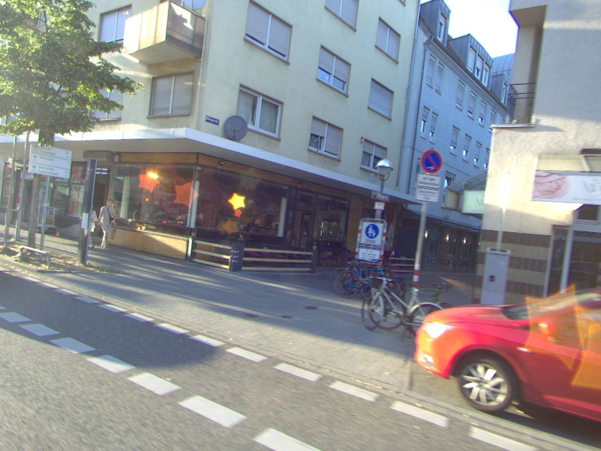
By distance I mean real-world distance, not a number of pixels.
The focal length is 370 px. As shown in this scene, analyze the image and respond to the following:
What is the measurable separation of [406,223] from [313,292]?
15.4 m

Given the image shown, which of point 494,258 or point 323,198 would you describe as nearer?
point 494,258

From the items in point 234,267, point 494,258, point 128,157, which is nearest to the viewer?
point 494,258

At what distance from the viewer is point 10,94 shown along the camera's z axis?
27.4 ft

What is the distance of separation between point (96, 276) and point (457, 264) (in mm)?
22879

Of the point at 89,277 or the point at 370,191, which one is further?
the point at 370,191

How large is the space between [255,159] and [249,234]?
5.85 m

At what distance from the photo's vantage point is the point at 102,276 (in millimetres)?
8890

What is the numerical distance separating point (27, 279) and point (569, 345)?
9.22 m

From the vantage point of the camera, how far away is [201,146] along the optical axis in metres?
11.5

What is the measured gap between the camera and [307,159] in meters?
16.5

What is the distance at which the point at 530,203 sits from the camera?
792 cm

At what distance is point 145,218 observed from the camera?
16.2 metres

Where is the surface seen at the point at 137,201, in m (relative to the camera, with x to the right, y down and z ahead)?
(-7.19, -1.02, 16.20)

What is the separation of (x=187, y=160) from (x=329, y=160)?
7141 millimetres

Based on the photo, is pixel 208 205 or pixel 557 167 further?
pixel 208 205

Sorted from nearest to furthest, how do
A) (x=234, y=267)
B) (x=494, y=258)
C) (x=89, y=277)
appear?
(x=494, y=258) < (x=89, y=277) < (x=234, y=267)

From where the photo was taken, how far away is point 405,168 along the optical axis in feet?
71.6

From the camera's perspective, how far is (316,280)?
12364 millimetres

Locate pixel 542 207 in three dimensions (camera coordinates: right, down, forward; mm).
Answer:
(5041, -358, 7822)

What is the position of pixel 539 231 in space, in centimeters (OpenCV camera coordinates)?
(499, 13, 782)

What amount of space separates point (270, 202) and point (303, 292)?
12.3 m

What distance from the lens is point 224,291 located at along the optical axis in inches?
344
